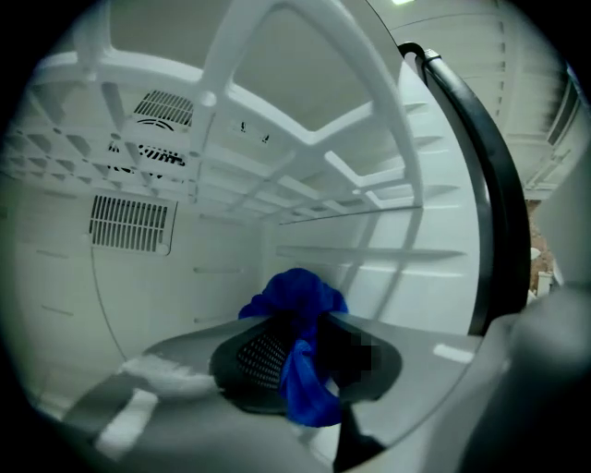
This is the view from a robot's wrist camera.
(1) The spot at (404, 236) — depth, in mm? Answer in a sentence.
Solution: From where the picture was taken, the spot at (404, 236) is about 77 millimetres away.
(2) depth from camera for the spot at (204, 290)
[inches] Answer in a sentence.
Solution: The distance from the camera to the spot at (204, 290) is 5.3 inches.
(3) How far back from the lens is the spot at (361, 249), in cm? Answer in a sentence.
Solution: The z-distance from the camera to the spot at (361, 249) is 9.8 centimetres.
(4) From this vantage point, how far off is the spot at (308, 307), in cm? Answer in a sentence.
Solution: In camera coordinates, the spot at (308, 307) has a depth of 9.6 centimetres.
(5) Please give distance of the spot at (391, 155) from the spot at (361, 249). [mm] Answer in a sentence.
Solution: Between the spot at (391, 155) and the spot at (361, 249), the distance is 77 millimetres.
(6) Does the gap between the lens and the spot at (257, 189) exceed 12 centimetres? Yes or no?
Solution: no
